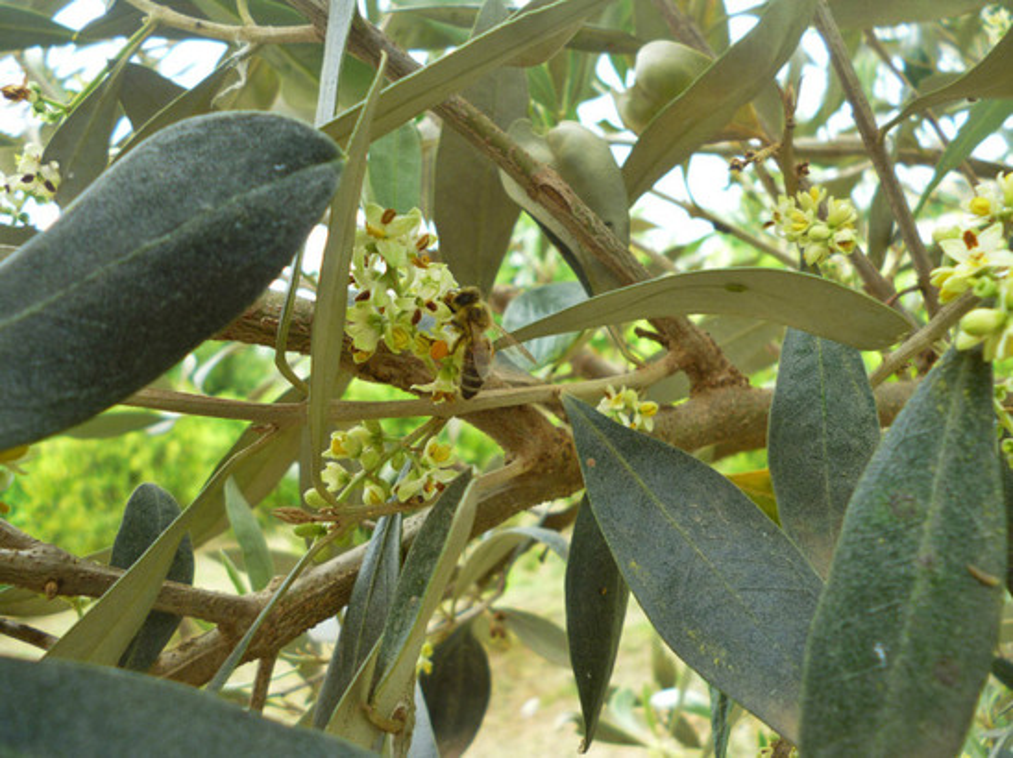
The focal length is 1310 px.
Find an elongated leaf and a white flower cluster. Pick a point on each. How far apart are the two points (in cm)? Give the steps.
Elongated leaf: pixel (335, 283), depth ≈ 15.2 cm
White flower cluster: pixel (403, 298), depth ≈ 17.0 cm
Difference across the image ≈ 0.7 cm
Depth difference = 17.0 − 15.2 = 1.8 cm
Straight-line distance = √(difference across the image² + depth difference²) = √(0.7² + 1.8²) = 1.9 cm
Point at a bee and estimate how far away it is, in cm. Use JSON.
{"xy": [474, 339], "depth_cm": 16.8}
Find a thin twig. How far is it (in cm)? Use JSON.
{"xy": [925, 337], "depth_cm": 16.2}
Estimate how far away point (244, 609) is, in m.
0.188
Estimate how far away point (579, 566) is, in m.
0.190
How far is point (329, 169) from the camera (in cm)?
12.9
